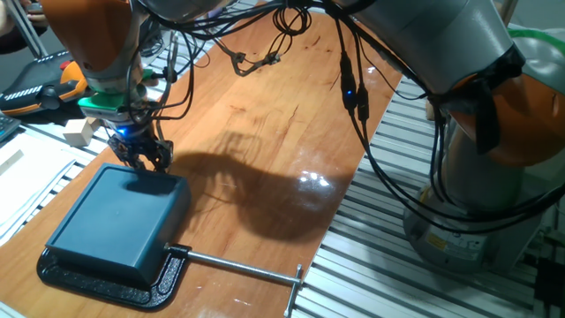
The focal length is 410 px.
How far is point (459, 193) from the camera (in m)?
0.67
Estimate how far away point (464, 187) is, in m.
0.67
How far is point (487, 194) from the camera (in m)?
0.65
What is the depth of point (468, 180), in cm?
66.5
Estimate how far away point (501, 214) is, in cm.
65.9
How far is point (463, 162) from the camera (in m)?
0.67
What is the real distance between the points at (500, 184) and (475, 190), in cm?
3.9
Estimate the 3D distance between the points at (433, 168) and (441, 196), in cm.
5.2
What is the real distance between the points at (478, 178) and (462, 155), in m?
0.05
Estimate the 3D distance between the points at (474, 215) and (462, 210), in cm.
2.0
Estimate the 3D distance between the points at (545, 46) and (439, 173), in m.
0.25
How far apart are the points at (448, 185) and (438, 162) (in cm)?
4.5
